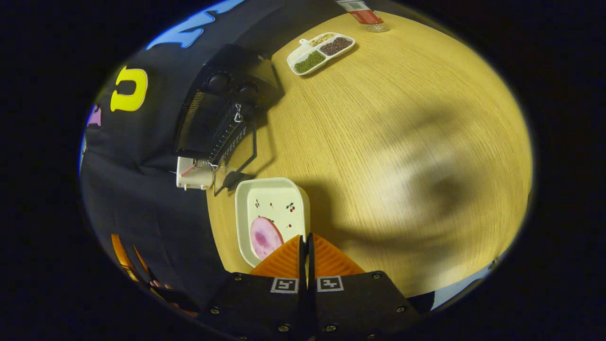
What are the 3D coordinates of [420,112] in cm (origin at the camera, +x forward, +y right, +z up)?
(11.9, 13.0, 7.8)

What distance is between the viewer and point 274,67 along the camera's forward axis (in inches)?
13.02

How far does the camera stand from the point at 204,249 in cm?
59.6

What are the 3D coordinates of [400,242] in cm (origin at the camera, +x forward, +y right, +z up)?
(12.3, 10.3, -8.3)

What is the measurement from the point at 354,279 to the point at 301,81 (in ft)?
1.09

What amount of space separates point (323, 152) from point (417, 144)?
0.12 metres

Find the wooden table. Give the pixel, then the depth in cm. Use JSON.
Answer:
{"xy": [388, 141], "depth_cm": 14.6}

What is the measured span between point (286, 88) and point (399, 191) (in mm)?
302

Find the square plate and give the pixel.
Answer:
(293, 189)

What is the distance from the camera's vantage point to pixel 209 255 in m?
0.59

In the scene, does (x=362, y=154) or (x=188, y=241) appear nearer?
(x=362, y=154)

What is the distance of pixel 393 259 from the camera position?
122 mm

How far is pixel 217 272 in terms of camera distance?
0.54 meters

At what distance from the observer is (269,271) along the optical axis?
7.9 cm

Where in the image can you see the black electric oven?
(213,113)

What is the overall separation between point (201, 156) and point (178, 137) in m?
0.11

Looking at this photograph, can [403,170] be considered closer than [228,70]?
Yes

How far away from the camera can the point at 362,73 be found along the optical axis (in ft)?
0.55

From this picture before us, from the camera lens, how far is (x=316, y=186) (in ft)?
0.68
